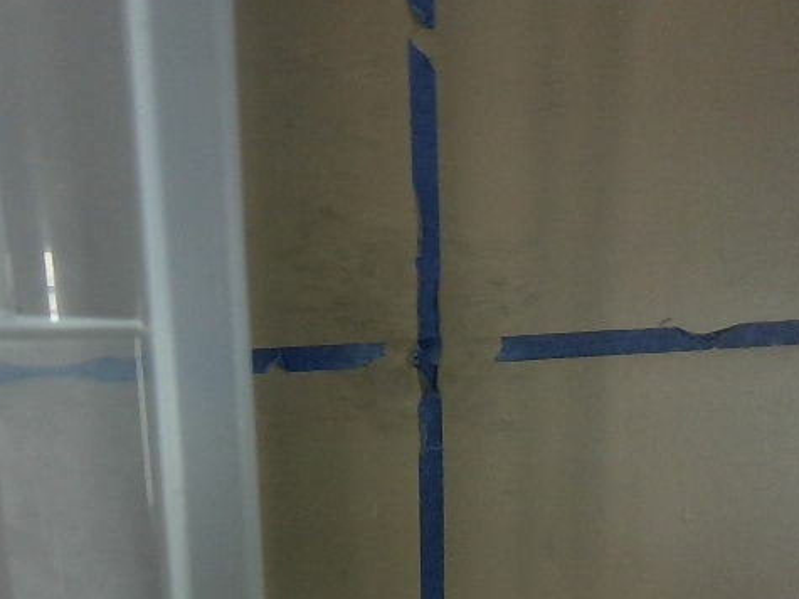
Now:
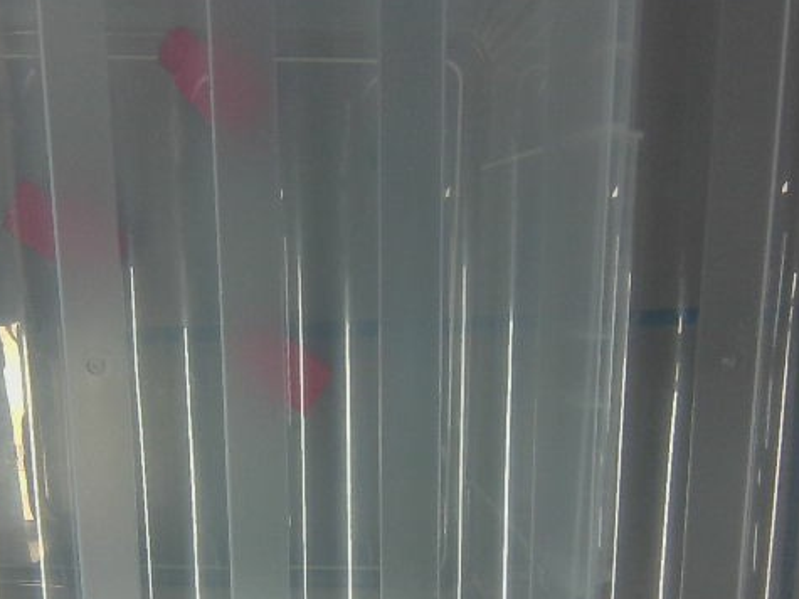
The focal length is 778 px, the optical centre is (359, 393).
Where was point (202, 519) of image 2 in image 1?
out of view
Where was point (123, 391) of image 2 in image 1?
out of view
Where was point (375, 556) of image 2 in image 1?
out of view
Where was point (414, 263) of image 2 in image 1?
out of view
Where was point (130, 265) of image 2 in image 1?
out of view
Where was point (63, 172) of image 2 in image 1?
out of view
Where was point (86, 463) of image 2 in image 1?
out of view
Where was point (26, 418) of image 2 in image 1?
out of view
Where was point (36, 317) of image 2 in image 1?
out of view
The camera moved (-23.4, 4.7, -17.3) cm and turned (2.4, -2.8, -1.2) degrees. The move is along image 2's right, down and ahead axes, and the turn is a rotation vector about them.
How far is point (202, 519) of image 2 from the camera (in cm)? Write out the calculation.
Same point in image 1: out of view, so can't triangulate
Depth ~ 30.7 cm
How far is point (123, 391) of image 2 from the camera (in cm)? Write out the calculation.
Same point in image 1: out of view, so can't triangulate
Depth ~ 29.7 cm
